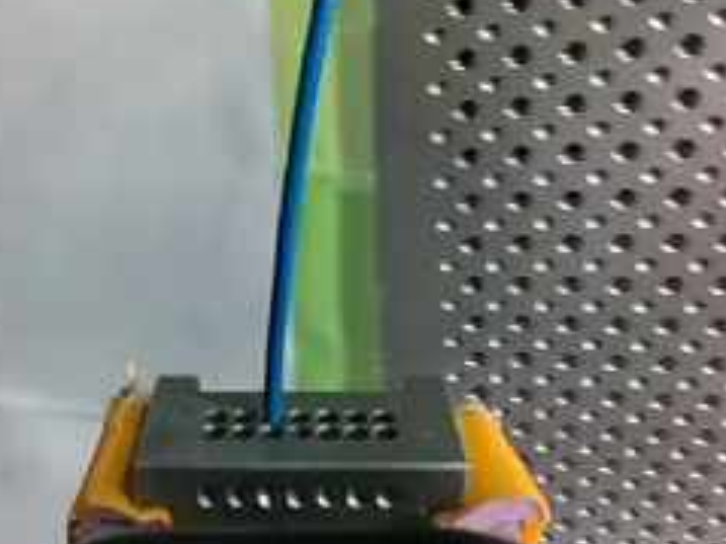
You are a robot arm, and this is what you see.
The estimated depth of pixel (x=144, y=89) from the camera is 38.9 centimetres.
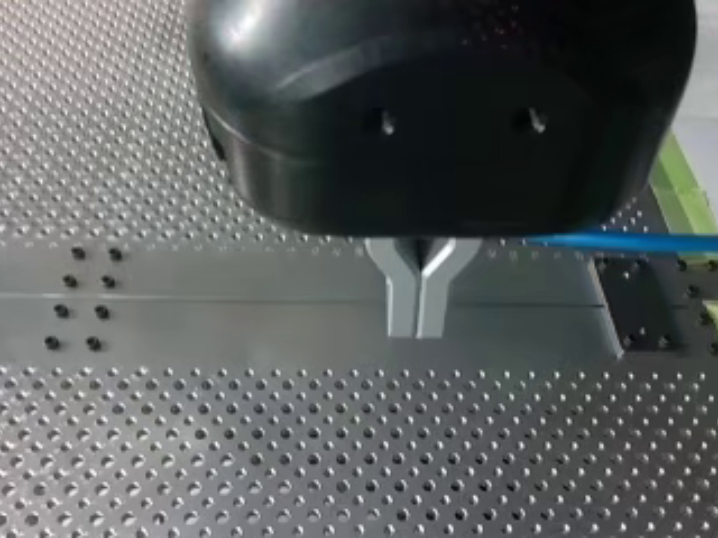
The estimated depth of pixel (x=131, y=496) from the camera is 45.0 centimetres.
